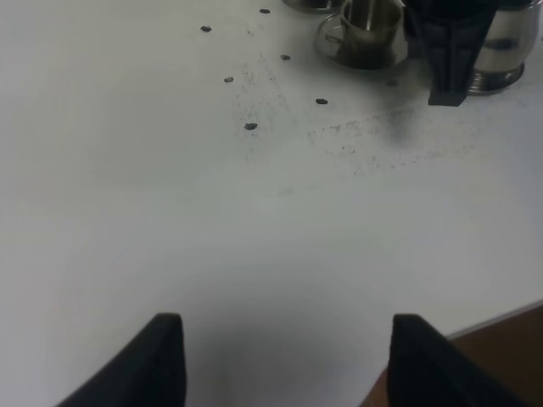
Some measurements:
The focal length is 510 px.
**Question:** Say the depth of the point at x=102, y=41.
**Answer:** I'd estimate 0.511 m.

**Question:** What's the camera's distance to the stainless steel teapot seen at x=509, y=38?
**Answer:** The stainless steel teapot seen at x=509, y=38 sits about 0.434 m away.

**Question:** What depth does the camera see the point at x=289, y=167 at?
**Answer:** The depth is 0.420 m.

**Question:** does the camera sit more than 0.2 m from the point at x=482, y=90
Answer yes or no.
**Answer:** yes

